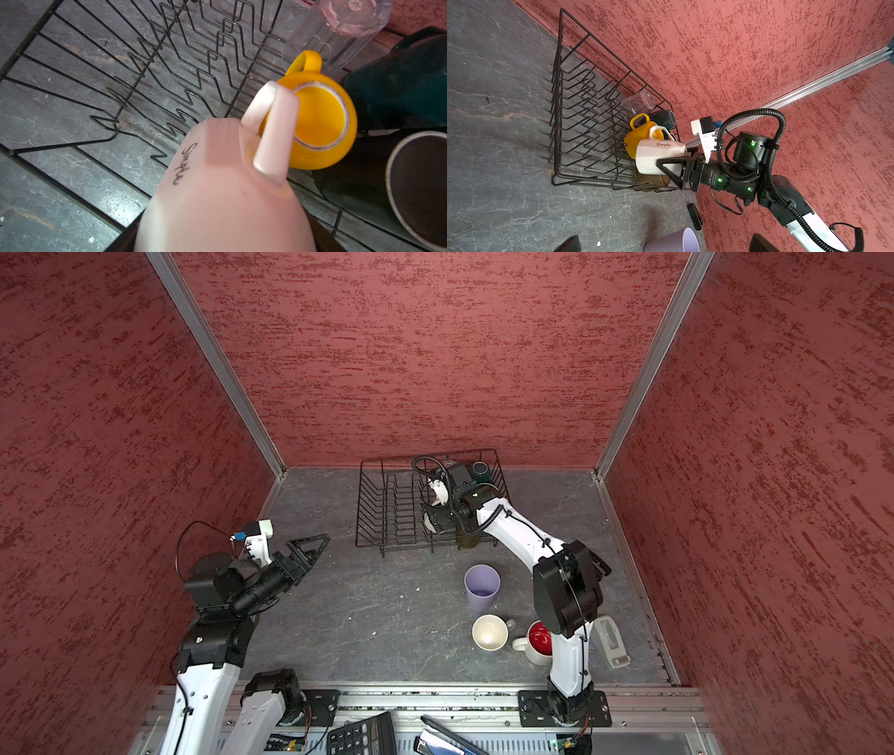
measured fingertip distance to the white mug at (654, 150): 0.311 m
